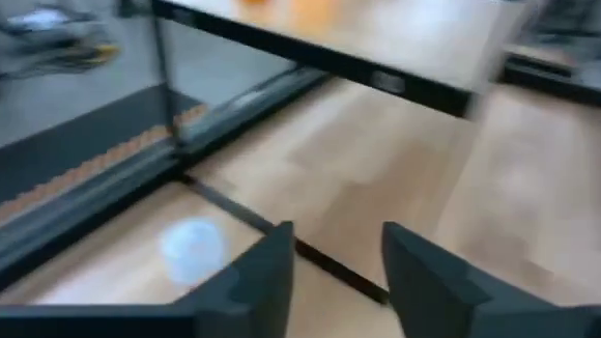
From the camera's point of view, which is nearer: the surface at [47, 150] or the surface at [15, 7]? the surface at [47, 150]
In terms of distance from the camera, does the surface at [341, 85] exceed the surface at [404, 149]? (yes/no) yes
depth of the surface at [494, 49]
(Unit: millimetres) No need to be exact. 162mm
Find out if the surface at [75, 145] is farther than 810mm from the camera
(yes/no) yes
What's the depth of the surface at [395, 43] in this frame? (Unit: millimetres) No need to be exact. 161mm
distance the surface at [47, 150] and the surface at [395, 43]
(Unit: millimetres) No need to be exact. 1920mm
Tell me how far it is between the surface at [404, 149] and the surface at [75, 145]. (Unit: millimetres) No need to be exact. 1781mm
